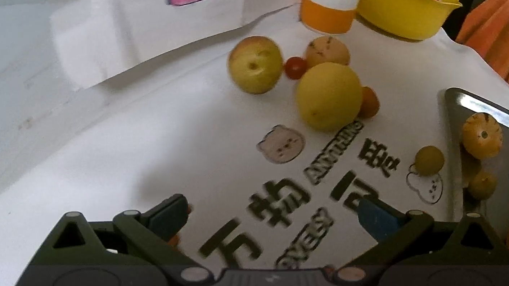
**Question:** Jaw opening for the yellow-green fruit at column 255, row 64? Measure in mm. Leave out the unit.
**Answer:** 51

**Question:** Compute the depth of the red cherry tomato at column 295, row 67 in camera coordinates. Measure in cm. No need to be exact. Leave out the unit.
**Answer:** 27

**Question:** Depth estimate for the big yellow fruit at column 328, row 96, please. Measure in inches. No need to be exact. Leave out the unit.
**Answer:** 8

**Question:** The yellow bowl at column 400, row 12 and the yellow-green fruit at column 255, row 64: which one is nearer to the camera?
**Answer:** yellow-green fruit

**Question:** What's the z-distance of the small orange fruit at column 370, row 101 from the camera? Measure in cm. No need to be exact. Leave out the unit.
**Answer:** 24

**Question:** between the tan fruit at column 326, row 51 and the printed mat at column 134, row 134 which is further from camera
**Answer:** tan fruit

